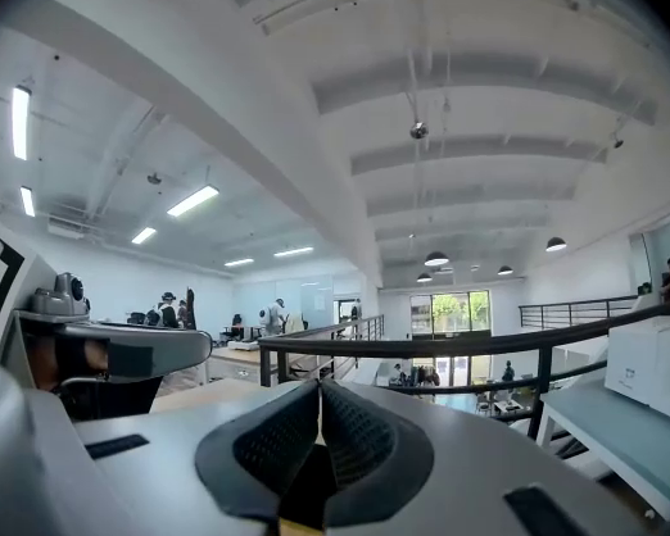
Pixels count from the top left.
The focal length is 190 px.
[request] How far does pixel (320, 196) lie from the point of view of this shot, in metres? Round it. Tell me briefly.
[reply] From where the picture was taken, pixel (320, 196) is about 2.06 m away.
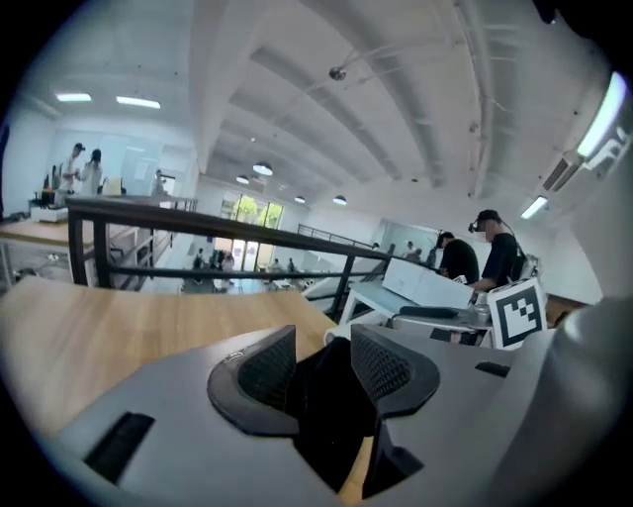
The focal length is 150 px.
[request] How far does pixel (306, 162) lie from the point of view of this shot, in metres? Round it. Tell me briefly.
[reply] From where the picture was taken, pixel (306, 162) is about 5.33 m away.
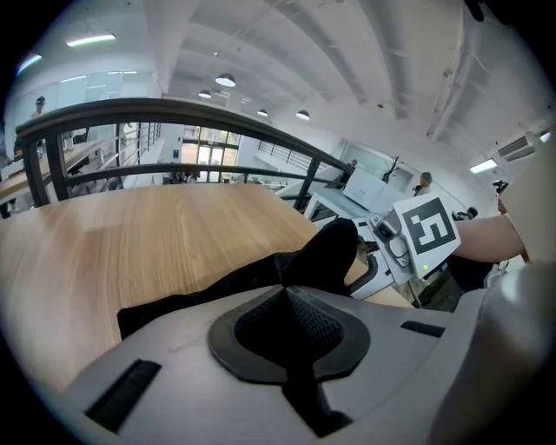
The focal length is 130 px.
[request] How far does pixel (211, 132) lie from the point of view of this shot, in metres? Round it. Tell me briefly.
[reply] From where the picture was taken, pixel (211, 132) is about 5.37 m away.
